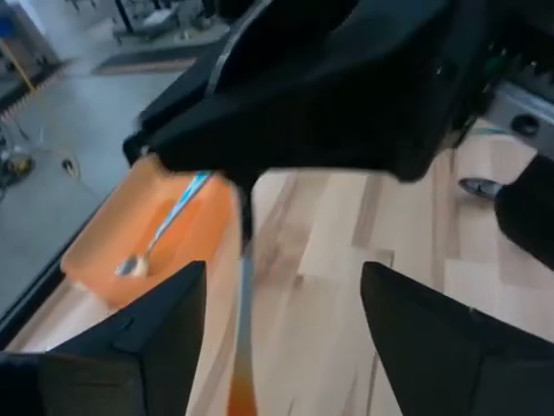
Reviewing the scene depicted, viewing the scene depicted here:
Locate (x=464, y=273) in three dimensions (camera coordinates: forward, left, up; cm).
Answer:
(34.1, -16.5, -5.8)

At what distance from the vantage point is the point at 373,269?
0.335 feet

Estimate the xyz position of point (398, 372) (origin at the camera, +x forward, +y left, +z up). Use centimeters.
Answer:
(8.6, -2.8, -3.7)

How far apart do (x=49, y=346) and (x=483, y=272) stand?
420mm

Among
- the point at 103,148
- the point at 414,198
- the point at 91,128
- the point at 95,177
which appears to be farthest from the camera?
the point at 91,128

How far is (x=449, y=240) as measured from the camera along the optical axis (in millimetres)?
370

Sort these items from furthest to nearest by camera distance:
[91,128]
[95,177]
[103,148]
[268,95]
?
[91,128] → [103,148] → [95,177] → [268,95]

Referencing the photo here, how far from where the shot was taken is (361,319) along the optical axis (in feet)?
1.07

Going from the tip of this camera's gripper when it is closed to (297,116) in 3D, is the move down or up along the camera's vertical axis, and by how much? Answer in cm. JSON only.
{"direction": "up", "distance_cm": 4.4}

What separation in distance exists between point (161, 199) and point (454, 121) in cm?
43.8

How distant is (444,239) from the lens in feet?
1.22

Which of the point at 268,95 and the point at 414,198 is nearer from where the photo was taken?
the point at 268,95

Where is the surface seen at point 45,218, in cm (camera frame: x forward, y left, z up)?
(205.0, 133.0, -6.3)

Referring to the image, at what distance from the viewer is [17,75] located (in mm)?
3923

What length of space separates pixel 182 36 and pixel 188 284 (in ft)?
14.85

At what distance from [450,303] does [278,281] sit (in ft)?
0.97

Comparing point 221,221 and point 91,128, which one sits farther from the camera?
point 91,128

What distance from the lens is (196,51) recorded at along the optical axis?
361.9 centimetres

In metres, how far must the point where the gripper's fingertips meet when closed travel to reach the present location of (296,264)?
0.28

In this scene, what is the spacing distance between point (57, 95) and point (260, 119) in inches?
165.36

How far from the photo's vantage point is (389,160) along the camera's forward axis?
0.12 m

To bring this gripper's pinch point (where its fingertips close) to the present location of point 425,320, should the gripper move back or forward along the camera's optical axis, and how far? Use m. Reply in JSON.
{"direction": "back", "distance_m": 0.034}

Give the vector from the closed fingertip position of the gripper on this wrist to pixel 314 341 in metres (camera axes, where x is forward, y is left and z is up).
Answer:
(0.208, -0.029, -0.093)

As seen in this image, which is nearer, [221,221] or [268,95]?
[268,95]

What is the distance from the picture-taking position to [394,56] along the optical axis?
9.2 cm

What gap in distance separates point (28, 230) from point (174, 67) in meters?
2.07

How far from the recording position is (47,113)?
3.22 meters
